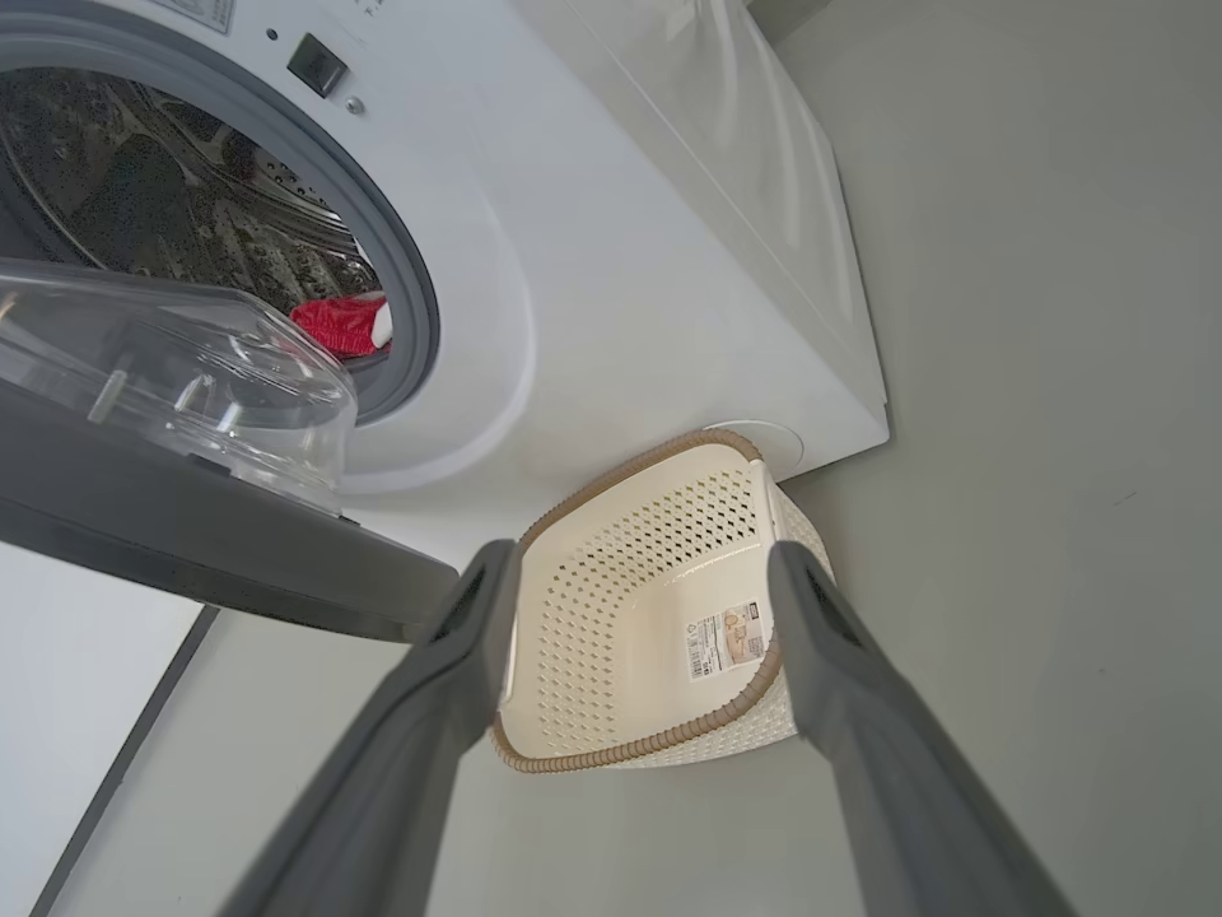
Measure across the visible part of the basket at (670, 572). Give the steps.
Actual size ≈ 25.9 cm
Endpoints: (640, 766), (693, 433)
Size in pixels = √((693 - 640)² + (766 - 433)²) = 337 px
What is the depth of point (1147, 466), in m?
0.414
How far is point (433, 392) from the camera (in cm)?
52.2
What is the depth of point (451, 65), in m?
0.283
